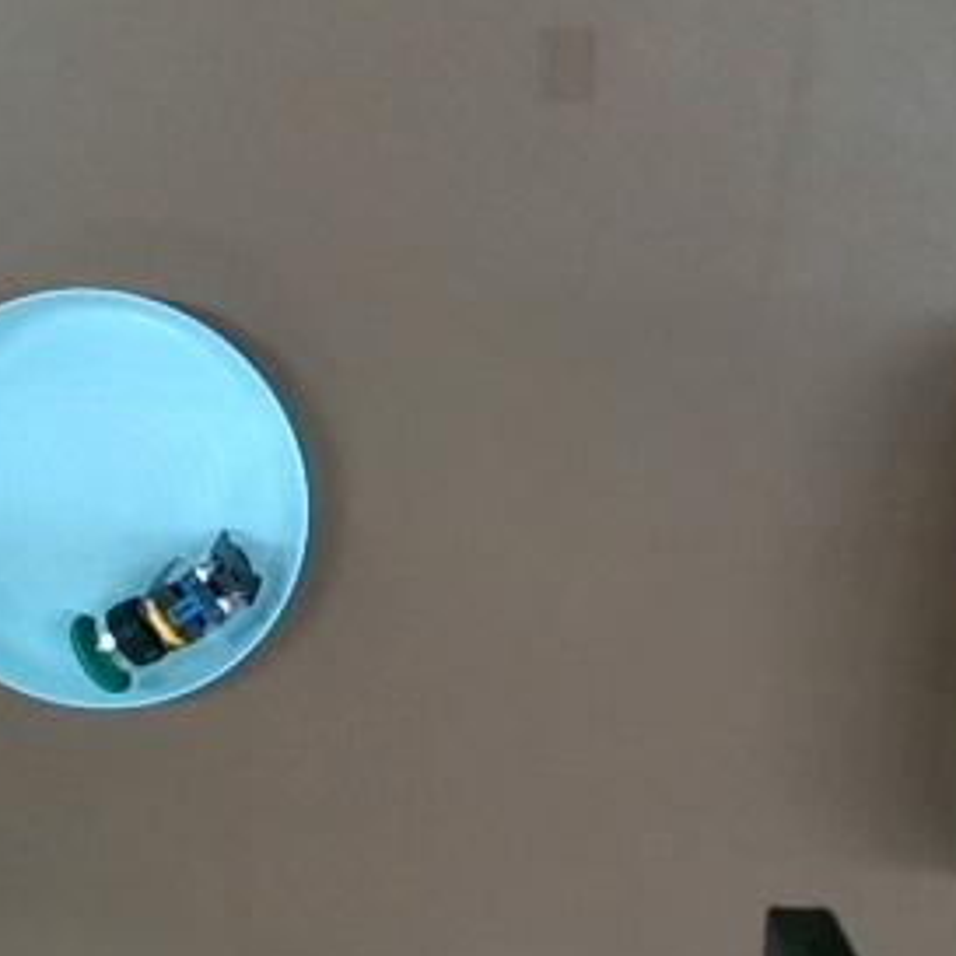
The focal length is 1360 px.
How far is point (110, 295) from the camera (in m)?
0.562
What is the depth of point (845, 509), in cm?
59.1
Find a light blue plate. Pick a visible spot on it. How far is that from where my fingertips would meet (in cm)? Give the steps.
Where the fingertips would meet: at (373, 941), depth: about 16.4 cm
Light blue plate: at (78, 439), depth: about 59.3 cm
Forward = object depth - fingertip depth = 59.3 - 16.4 = 42.9 cm
Right of the fingertips: about -15.6 cm
Down from the fingertips: about -5.7 cm
Distance = sqrt(forward^2 + right^2 + down^2) = sqrt(42.9^2 + (-15.6)^2 + (-5.7)^2) = 46.0 cm
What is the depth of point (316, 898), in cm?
63.3
